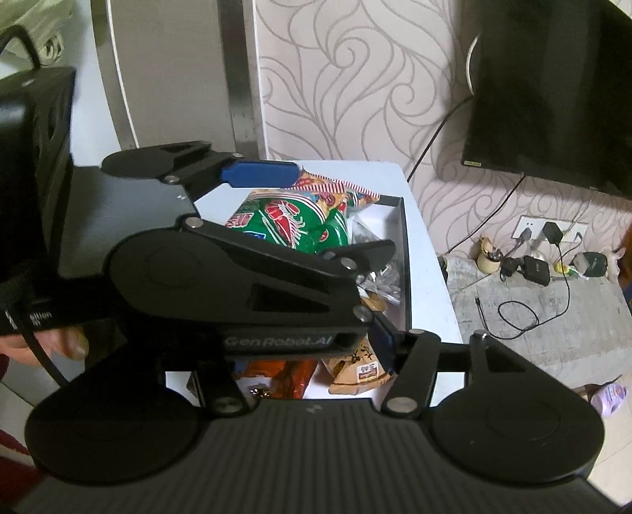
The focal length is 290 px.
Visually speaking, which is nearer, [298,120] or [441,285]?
[441,285]

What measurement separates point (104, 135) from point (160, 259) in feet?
2.695

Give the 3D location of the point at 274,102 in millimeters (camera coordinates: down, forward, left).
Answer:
(-320, 592, 83)

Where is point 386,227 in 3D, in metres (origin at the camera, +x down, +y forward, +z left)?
(-0.028, 0.387, -0.099)

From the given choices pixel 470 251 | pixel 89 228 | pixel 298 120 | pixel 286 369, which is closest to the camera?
pixel 89 228

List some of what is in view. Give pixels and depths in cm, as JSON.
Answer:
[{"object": "black-rimmed tray", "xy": [405, 269], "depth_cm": 29.8}, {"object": "brown packet", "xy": [356, 372], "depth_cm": 21.3}, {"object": "green bag", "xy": [292, 222], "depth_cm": 25.3}, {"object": "orange-red packet", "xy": [284, 372], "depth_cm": 22.9}, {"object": "white table", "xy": [427, 253], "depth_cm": 35.9}]

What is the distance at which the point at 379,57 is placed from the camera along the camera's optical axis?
504mm

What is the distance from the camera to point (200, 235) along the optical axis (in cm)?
10.0

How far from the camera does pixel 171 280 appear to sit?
75mm

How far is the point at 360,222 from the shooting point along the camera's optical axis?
0.335 meters

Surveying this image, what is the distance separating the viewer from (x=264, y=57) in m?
0.523

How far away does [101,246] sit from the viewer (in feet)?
0.243

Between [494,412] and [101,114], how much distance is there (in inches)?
35.32

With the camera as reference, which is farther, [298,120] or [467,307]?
[467,307]

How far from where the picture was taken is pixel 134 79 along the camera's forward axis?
50.3 centimetres

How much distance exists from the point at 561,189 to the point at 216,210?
2.944 ft

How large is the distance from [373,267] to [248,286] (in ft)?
0.241

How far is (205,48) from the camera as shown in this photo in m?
0.466
